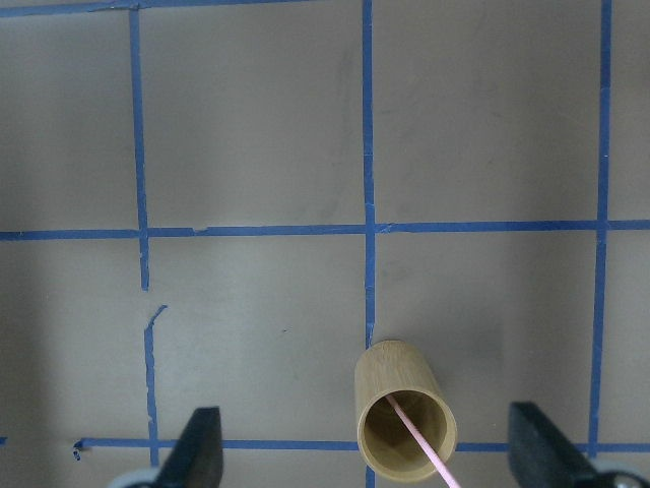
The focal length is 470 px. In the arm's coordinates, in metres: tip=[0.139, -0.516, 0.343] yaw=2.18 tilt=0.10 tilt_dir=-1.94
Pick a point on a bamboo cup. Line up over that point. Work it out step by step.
Bamboo cup: pixel (393, 368)
Going straight down, the gripper lands at: (358, 290)
Offset right in the image ≈ 0.029 m
Offset up in the image ≈ -0.060 m
Image right, in the arm's axes = (cos(yaw), sin(yaw)) = (cos(2.18), sin(2.18)) = (-0.572, 0.820)
Image up, in the arm's axes = (-sin(yaw), cos(yaw)) = (-0.820, -0.572)
Move = offset right × image right + offset up × image up = 0.029 × (-0.572, 0.820) + (-0.060) × (-0.820, -0.572) = (0.033, 0.058) m
Goal = tip + move = (0.139, -0.516) + (0.033, 0.058) = (0.172, -0.458) m
Distance to move = √(0.033² + 0.058²) = 0.067 m
Lined up already (within 0.02 m)? 0.067 ≥ 0.02, so no
